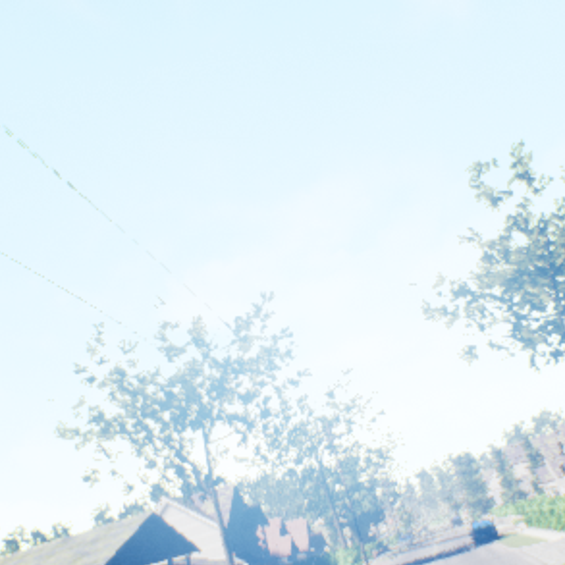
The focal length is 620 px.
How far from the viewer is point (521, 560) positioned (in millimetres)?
26099

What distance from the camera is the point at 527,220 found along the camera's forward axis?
37.0 meters

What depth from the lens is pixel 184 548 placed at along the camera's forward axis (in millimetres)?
34409

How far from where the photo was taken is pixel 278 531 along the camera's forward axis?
2869 inches

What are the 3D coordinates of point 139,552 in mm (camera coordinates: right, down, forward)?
(-6959, 13355, 29435)

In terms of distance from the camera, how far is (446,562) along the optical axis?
122 feet

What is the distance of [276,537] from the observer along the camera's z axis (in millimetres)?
72039

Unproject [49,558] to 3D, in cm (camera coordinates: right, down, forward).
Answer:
(-1111, 1330, 2875)

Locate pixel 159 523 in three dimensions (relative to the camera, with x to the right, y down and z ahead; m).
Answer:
(-6.54, 12.98, 32.09)

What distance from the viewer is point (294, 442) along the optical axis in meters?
68.9

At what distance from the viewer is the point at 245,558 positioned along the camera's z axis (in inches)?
2226

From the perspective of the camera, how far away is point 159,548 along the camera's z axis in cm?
3151
